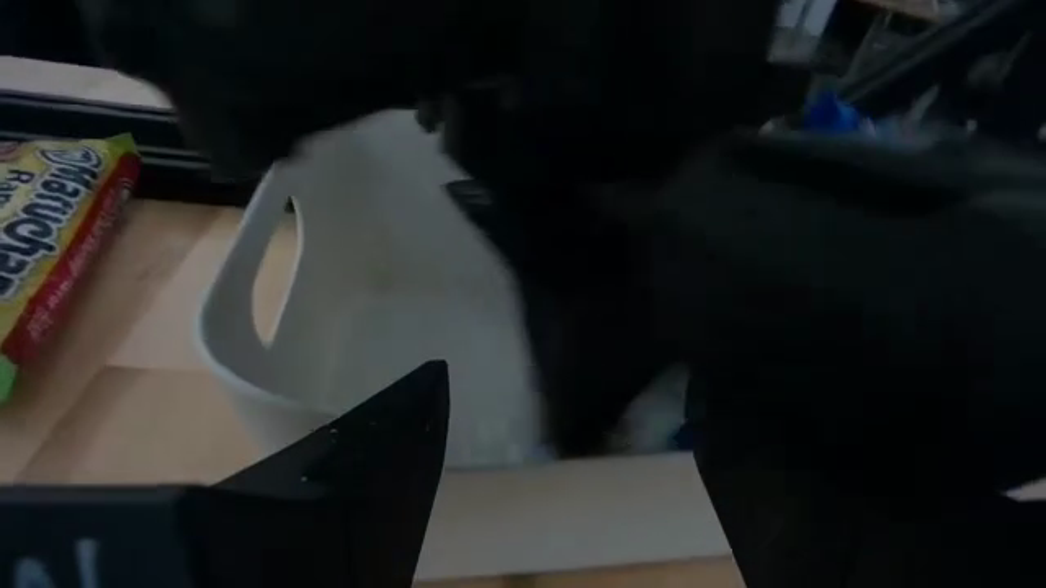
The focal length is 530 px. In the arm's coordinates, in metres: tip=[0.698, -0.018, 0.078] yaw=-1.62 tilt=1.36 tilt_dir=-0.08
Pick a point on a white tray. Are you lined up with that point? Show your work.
White tray: at (368, 294)
Spot straight below the gripper: (551, 486)
Error right in the image ~ -0.073 m
Error up in the image ~ 0.113 m
Image right, in the arm's axes = (cos(yaw), sin(yaw)) = (cos(-1.62), sin(-1.62)) = (-0.049, -0.999)
Image up, in the arm's axes = (-sin(yaw), cos(yaw)) = (0.999, -0.049)
Move = error right * image right + error up * image up = -0.073 * (-0.049, -0.999) + 0.113 * (0.999, -0.049) = (0.116, 0.067) m
New position = tip + move = (0.698, -0.018) + (0.116, 0.067) = (0.814, 0.049) m
Distance to move = sqrt(0.116**2 + 0.067**2) = 0.134 m
Lined up (within 0.02 m)? 0.134 >= 0.02, so no
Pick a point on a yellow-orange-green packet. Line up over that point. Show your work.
Yellow-orange-green packet: at (46, 229)
Spot straight below the gripper: (551, 486)
Error right in the image ~ -0.180 m
Error up in the image ~ 0.087 m
Image right, in the arm's axes = (cos(yaw), sin(yaw)) = (cos(-1.62), sin(-1.62)) = (-0.049, -0.999)
Image up, in the arm's axes = (-sin(yaw), cos(yaw)) = (0.999, -0.049)
Move = error right * image right + error up * image up = -0.180 * (-0.049, -0.999) + 0.087 * (0.999, -0.049) = (0.096, 0.176) m
New position = tip + move = (0.698, -0.018) + (0.096, 0.176) = (0.794, 0.158) m
Distance to move = sqrt(0.096**2 + 0.176**2) = 0.200 m
Lined up before moving (within 0.02 m)? 0.200 >= 0.02, so no
